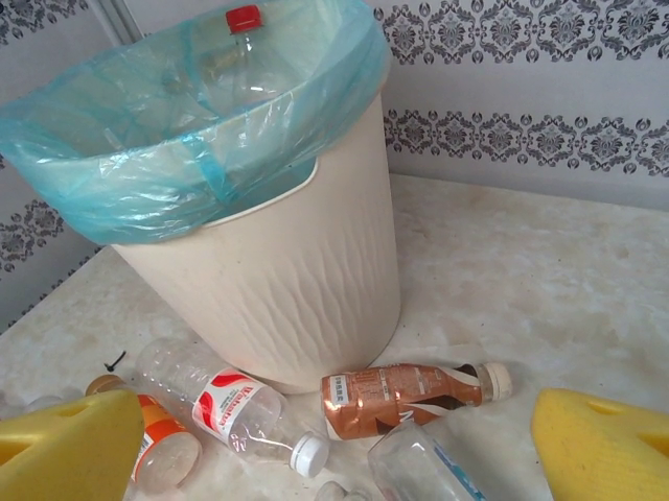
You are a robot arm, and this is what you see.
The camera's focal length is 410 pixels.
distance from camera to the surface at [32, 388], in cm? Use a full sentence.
The z-distance from the camera to the surface at [32, 388] is 51.4 centimeters.
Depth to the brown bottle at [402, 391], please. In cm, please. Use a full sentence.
The brown bottle at [402, 391] sits 34.0 centimeters from the camera.
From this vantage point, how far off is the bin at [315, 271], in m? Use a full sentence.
In this image, the depth of the bin at [315, 271] is roughly 0.299 meters.
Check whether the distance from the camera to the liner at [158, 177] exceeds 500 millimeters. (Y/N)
N
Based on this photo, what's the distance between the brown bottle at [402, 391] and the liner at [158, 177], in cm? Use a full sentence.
The distance separating the brown bottle at [402, 391] and the liner at [158, 177] is roughly 24.9 centimeters.
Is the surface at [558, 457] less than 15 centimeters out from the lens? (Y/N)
Y
